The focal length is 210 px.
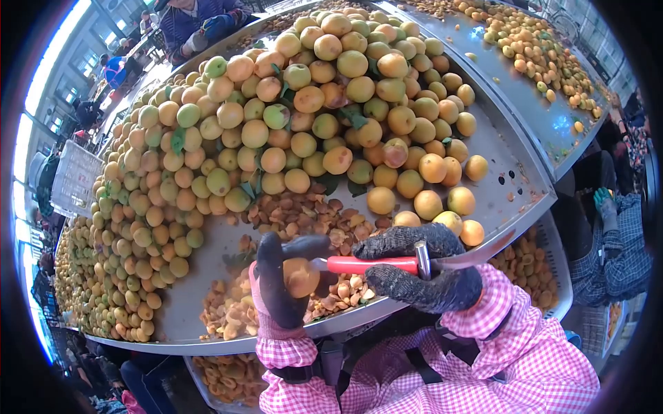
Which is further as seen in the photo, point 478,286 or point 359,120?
point 359,120

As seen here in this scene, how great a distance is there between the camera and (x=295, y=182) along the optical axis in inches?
14.77

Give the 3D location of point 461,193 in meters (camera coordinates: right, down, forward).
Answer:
(0.211, -0.017, 0.313)

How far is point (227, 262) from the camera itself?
0.38 m

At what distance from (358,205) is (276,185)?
15.5 cm

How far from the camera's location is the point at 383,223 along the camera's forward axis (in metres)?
0.36

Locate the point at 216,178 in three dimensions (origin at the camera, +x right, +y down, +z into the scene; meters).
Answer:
(-0.228, -0.048, 0.359)

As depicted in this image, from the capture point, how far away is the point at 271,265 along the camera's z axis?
0.657ft

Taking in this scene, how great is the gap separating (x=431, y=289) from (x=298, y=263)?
0.14m

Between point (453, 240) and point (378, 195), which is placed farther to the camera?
point (378, 195)

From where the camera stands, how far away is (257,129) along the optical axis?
329 millimetres

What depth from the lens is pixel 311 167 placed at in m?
0.38

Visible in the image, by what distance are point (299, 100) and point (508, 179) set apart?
0.46 meters

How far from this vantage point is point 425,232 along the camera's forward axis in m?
0.15

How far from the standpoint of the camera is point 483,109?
397mm

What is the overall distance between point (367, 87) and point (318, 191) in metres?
0.21

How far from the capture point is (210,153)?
0.37 meters

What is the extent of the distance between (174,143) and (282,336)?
38.0cm

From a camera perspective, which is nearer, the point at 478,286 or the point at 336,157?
the point at 478,286

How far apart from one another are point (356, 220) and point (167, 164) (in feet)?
1.28

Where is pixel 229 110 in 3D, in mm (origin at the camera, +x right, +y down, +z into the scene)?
(-186, -164, 315)
